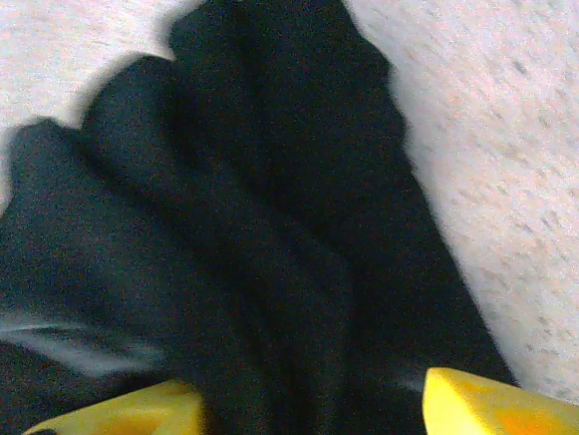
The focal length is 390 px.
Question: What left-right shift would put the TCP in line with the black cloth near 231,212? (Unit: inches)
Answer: 1.1 in left.

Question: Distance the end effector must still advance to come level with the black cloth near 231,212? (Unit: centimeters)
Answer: 3.7 cm.

